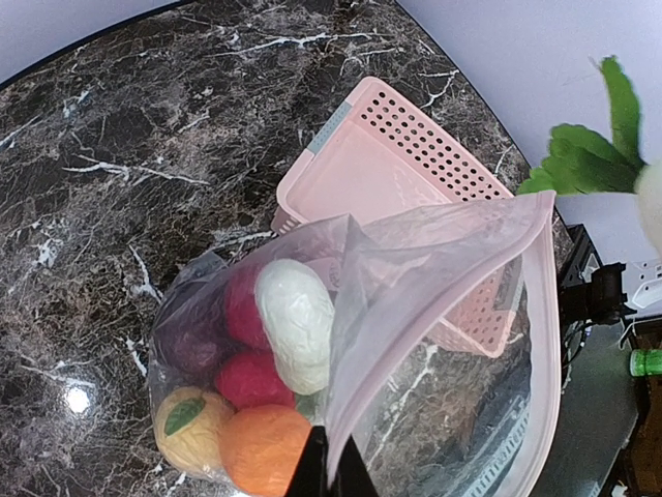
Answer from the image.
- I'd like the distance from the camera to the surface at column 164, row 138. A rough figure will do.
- Somewhere near 36 centimetres.
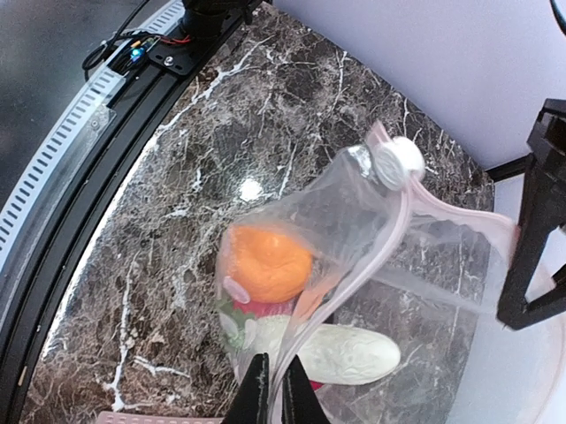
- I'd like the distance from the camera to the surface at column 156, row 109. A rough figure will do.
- Somewhere near 37 centimetres.
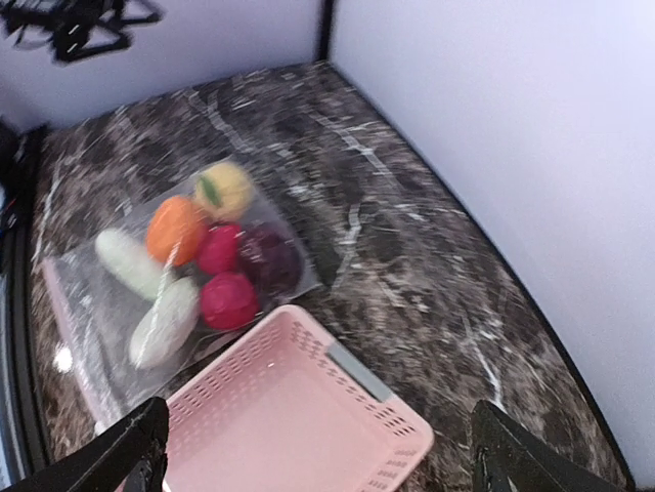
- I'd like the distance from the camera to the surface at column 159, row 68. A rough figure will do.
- Somewhere near 68 centimetres.
